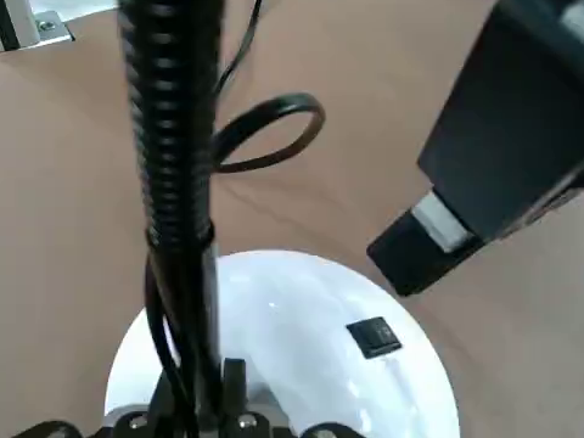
With respect to the fingers, the little square switch at (x=369, y=335) is located on the right.
Along the tool axis, the little square switch at (x=369, y=335) sits beyond the tool tip by 0.045 metres.
